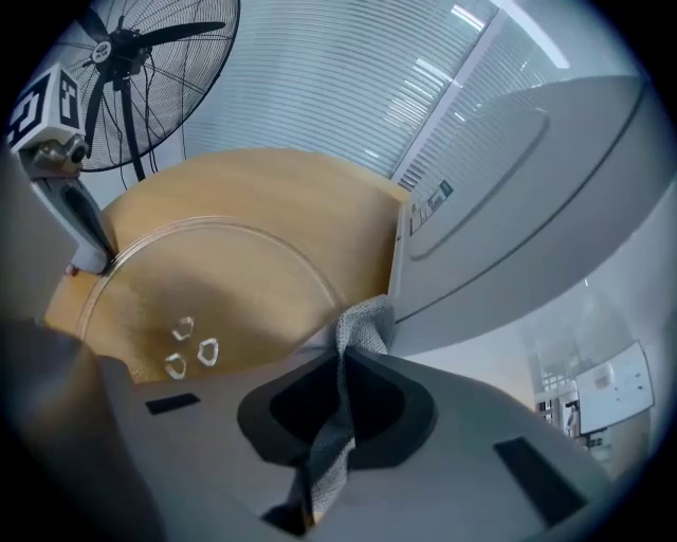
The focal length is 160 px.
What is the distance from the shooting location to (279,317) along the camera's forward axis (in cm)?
12.0

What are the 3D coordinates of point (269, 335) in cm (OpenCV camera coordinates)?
(-5.3, 4.8, 10.9)

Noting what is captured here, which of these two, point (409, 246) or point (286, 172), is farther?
point (286, 172)

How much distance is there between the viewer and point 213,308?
102 millimetres

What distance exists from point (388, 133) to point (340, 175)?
314 millimetres

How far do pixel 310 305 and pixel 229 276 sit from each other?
0.247ft

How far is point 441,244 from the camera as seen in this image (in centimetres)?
10.7

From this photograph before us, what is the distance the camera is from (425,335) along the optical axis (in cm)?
8.0

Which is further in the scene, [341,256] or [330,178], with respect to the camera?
[330,178]

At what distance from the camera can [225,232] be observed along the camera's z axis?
142 millimetres

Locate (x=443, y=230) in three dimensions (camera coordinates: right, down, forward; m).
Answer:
(0.082, -0.032, 0.112)

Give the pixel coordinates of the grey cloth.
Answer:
[365, 321]

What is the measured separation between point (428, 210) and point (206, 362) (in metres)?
0.24

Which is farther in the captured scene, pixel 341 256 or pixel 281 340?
pixel 341 256

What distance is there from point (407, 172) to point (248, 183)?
0.54 m

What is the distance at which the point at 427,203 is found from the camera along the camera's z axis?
0.543ft

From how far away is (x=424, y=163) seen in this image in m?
0.47

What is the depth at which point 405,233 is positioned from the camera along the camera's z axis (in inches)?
7.53
